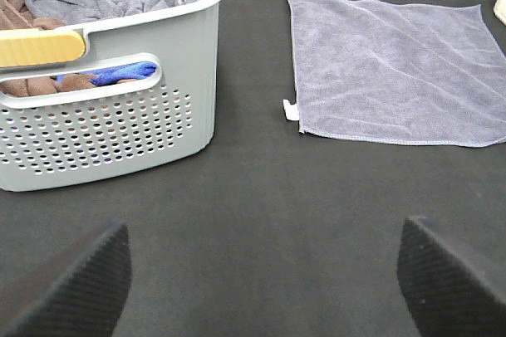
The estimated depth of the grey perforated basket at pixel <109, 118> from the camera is 36 cm.
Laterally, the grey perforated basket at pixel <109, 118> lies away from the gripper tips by 13 cm to the left.
